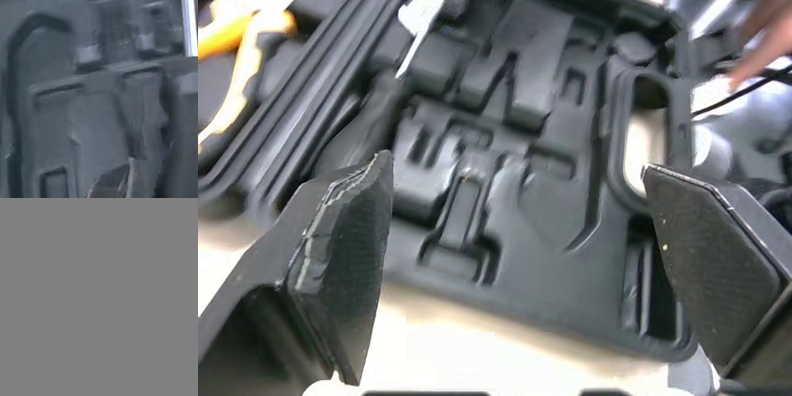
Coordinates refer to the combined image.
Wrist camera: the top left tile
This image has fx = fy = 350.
From the black-handled screwdriver at [195, 185], how far is the surface at [115, 160]? (Unit: cm) Use a full sentence.
Answer:
The black-handled screwdriver at [195, 185] and the surface at [115, 160] sit about 8.5 cm from each other.
I'd like the distance from the camera to the black-handled screwdriver at [195, 185]. (Unit: cm) Use a full sentence.
Answer:
The picture puts the black-handled screwdriver at [195, 185] at a depth of 7.2 cm.
Which is closer to where the photo was taken from, the surface at [14, 84] or the surface at [111, 113]? Use a full sentence.
Answer:
The nearer to the camera, of the surface at [14, 84] and the surface at [111, 113], is the surface at [111, 113].
What's the distance from my viewpoint to the surface at [134, 136]? (Unit: cm) Use a full sentence.
Answer:
The z-distance from the camera to the surface at [134, 136] is 16.3 cm.
distance camera the surface at [159, 32]
(Unit: cm) Use a full sentence.
Answer:
From where the picture was taken, the surface at [159, 32] is about 19.4 cm away.
Quick one: depth of the surface at [76, 82]? (Unit: cm) Use a full sentence.
Answer:
The distance between the lens and the surface at [76, 82] is 19.9 cm.
Give me the depth of the surface at [115, 160]. (Unit: cm) Use a full sentence.
Answer:
The z-distance from the camera to the surface at [115, 160] is 15.6 cm.
Quick one: depth of the surface at [19, 52]? (Unit: cm) Use a full sentence.
Answer:
The surface at [19, 52] has a depth from the camera of 21.9 cm.
